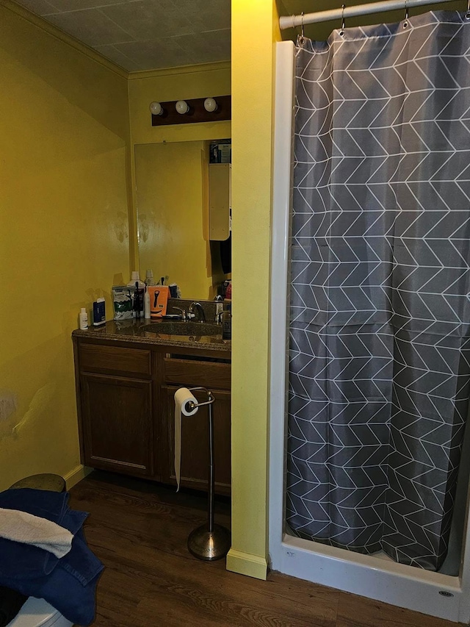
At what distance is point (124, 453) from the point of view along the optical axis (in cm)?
238

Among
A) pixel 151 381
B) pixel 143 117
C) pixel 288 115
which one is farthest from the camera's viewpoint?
pixel 143 117

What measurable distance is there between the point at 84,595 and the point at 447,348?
1319 mm

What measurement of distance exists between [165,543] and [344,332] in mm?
1268

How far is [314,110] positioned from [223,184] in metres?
1.03

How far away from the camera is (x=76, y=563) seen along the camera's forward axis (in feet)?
3.97

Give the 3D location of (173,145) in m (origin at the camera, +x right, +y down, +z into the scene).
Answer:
(-0.37, -1.01, 2.67)

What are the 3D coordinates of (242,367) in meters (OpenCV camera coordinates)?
(0.03, 0.21, 1.72)

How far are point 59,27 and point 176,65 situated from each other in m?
0.64

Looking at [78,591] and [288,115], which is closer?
[78,591]

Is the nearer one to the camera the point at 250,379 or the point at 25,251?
the point at 250,379

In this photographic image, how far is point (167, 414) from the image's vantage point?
7.39 ft

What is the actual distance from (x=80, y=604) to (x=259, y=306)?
3.45 feet

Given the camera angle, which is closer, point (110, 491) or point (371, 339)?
point (371, 339)

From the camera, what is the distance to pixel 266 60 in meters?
1.51

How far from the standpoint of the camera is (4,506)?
1393 mm

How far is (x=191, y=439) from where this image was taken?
2.24 meters

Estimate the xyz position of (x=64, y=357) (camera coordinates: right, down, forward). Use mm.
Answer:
(-895, 232, 2348)

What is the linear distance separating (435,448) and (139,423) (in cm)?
142

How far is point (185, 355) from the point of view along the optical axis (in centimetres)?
220

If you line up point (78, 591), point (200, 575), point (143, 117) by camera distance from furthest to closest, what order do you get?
point (143, 117) > point (200, 575) > point (78, 591)

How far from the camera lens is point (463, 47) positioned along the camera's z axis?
138 centimetres

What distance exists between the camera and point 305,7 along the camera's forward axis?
5.66 feet
